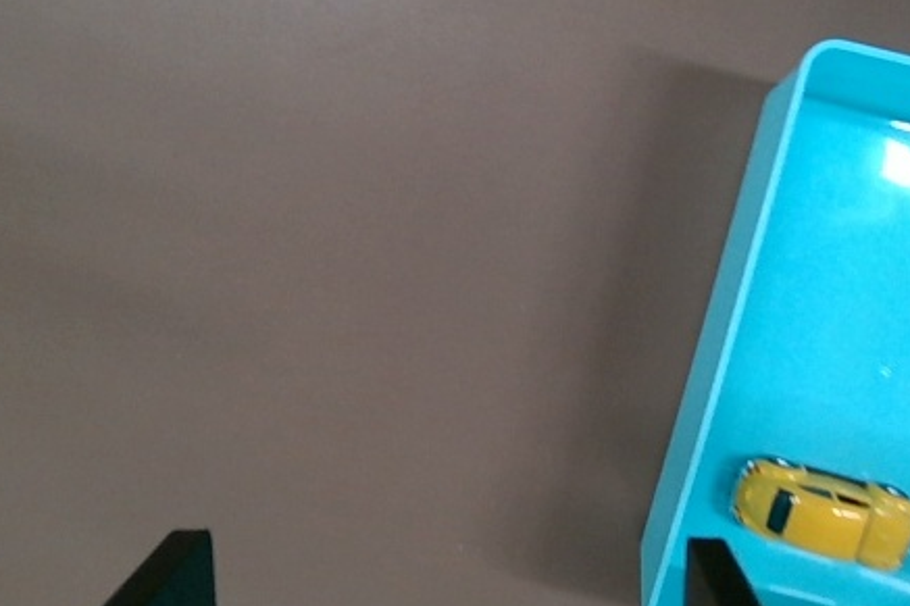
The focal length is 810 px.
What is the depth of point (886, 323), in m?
0.473
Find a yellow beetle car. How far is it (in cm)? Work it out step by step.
Pixel: (833, 517)
Opposite edges: (815, 553), (835, 476)
Apparent size = √((835 − 815)² + (553 − 476)²) = 80 px
Real size ≈ 4.5 cm
Distance from the camera = focal length × real size / apparent size = 810 × 4.5 / 80 = 45.6 cm
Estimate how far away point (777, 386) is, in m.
0.481
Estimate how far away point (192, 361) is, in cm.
50.8
